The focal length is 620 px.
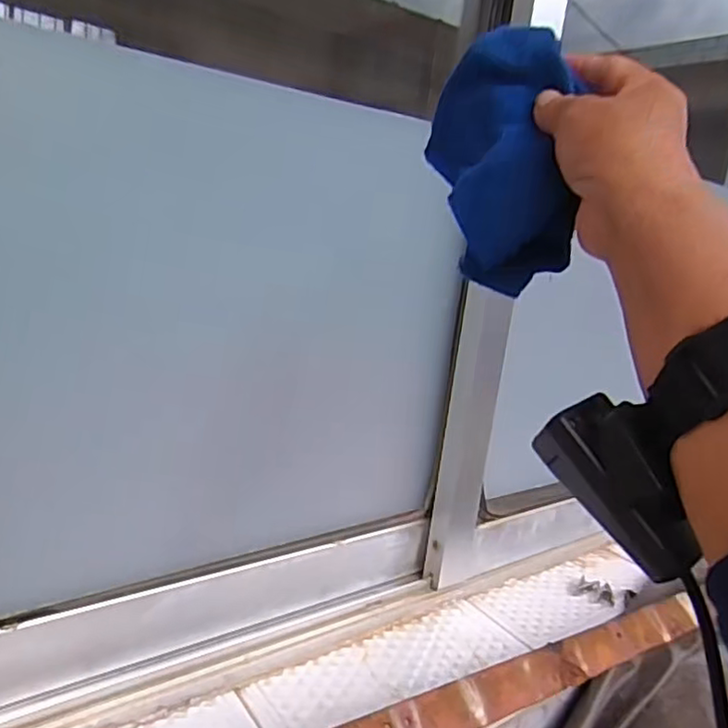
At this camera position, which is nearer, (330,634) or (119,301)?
(119,301)

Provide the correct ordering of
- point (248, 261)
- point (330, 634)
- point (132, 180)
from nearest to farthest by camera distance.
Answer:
point (132, 180) → point (248, 261) → point (330, 634)

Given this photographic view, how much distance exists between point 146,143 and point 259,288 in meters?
0.147

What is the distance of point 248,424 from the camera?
22.29 inches

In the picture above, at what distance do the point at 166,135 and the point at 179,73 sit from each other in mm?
46

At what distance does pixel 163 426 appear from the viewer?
21.35 inches

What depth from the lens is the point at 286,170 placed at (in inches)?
20.60

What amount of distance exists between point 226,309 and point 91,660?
0.304 m

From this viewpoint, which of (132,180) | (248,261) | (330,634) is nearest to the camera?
(132,180)

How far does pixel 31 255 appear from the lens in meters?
0.454

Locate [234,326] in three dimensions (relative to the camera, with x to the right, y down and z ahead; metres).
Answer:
(-0.115, -0.033, 0.554)

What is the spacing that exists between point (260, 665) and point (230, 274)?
0.345 meters

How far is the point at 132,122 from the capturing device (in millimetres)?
464

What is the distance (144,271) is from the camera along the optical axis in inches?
20.12

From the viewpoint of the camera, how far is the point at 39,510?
0.485m

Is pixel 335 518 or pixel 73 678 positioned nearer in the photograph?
pixel 73 678

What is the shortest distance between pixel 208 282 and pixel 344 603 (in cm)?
34.4

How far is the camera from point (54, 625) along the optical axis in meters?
0.479

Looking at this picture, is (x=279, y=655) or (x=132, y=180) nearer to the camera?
(x=132, y=180)

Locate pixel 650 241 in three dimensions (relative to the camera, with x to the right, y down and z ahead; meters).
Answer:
(0.104, -0.044, 0.226)

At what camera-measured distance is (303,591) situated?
0.599 metres

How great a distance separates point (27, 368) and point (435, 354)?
360 millimetres

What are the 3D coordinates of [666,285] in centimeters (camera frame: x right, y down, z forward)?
(10.6, -2.7, 21.8)
